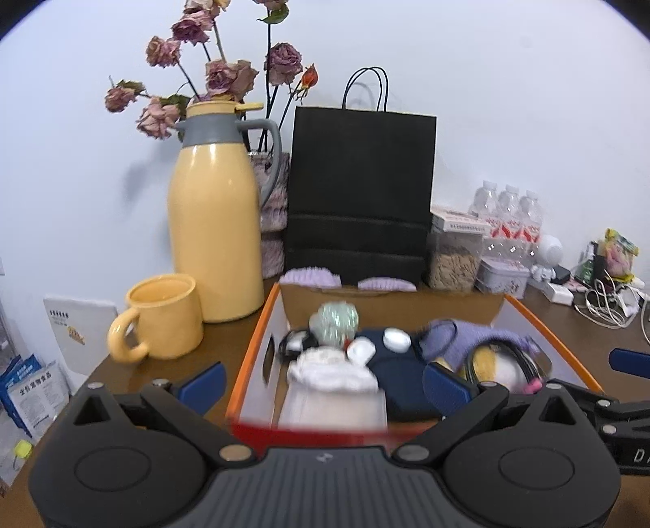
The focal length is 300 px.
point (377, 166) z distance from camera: 0.488 meters
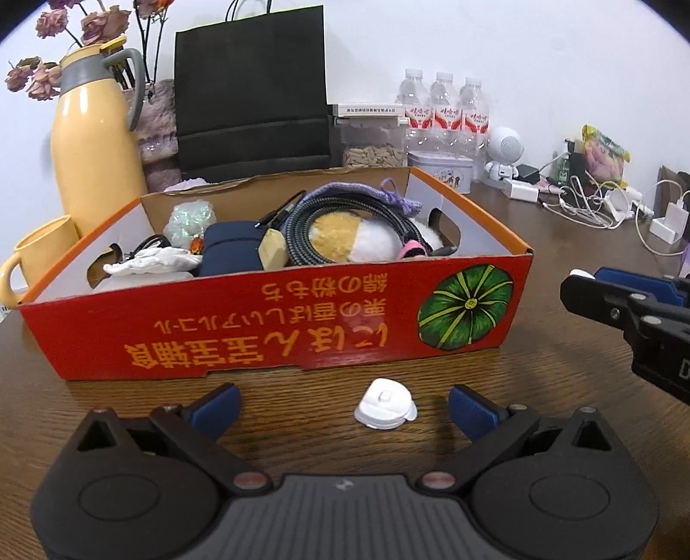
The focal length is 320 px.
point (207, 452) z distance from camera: 0.068 meters
